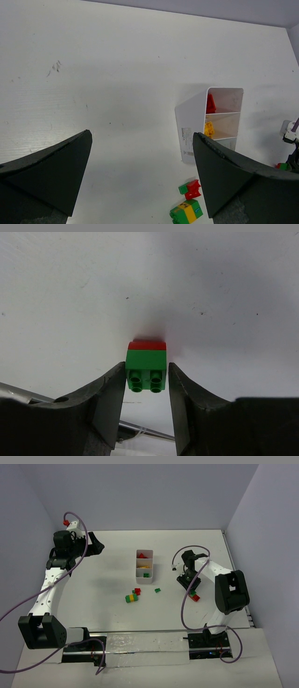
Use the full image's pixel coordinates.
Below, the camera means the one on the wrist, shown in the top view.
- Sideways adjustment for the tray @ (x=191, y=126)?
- right 96 mm
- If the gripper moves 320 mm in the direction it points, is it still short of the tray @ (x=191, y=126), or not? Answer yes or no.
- no
